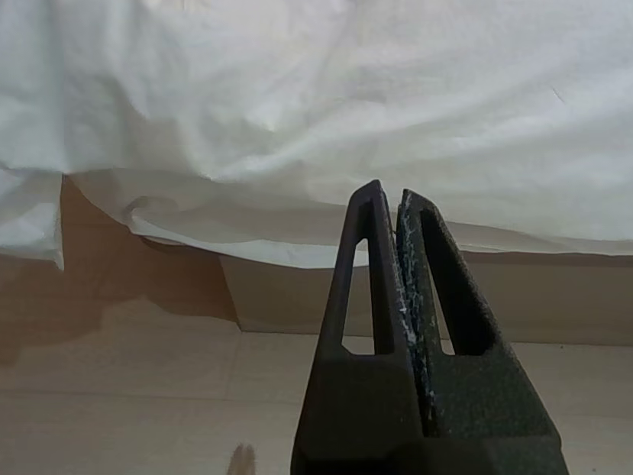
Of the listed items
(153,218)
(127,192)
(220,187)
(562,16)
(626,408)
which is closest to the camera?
(562,16)

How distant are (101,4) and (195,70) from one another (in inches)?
3.69

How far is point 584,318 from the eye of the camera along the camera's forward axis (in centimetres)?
75.3

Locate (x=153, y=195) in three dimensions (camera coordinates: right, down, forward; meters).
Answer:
(-0.182, -0.047, 0.573)

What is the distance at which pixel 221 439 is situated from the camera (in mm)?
760

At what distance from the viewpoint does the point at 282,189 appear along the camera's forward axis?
1.529 feet

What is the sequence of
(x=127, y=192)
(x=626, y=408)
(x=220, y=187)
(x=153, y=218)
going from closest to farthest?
(x=220, y=187) → (x=127, y=192) → (x=153, y=218) → (x=626, y=408)

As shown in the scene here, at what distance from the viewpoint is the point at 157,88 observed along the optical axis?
42.1 centimetres

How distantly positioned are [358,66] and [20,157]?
0.307m

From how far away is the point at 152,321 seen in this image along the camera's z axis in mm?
926

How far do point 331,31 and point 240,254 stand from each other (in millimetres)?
286

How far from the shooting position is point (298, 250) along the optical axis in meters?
0.584

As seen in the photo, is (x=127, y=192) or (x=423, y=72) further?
(x=127, y=192)

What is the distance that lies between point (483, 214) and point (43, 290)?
0.881 metres

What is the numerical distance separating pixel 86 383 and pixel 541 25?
0.840 meters

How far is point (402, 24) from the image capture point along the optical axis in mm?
417

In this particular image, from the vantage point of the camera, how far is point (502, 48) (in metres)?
0.400

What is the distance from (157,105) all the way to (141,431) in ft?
1.830

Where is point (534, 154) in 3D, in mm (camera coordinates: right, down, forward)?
(191, -72, 414)

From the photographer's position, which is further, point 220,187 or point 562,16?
point 220,187

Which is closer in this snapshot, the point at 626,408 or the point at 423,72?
the point at 423,72

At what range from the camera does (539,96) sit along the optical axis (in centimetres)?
40.1

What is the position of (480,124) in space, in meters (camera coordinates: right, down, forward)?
(0.142, -0.098, 0.412)
